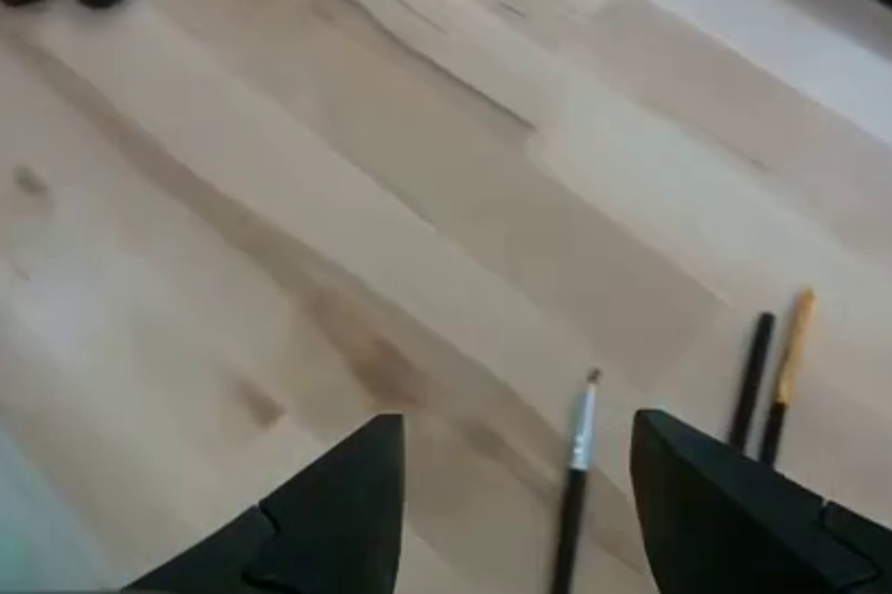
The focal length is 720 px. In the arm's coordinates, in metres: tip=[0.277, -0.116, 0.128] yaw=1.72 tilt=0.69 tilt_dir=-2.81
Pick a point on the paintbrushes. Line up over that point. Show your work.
Paintbrushes: pixel (568, 533)
Spot straight below the gripper: (559, 515)
Error right in the image ≈ 0.003 m
Error up in the image ≈ -0.007 m
Image right, in the arm's axes = (cos(yaw), sin(yaw)) = (cos(1.72), sin(1.72)) = (-0.149, 0.989)
Image up, in the arm's axes = (-sin(yaw), cos(yaw)) = (-0.989, -0.149)
Move = error right × image right + error up × image up = 0.003 × (-0.149, 0.989) + (-0.007) × (-0.989, -0.149) = (0.006, 0.004) m
Target = tip + move = (0.277, -0.116) + (0.006, 0.004) = (0.283, -0.112) m
Distance to move = √(0.006² + 0.004²) = 0.007 m
Lined up to begin with (within 0.02 m)? 0.007 < 0.02, so yes
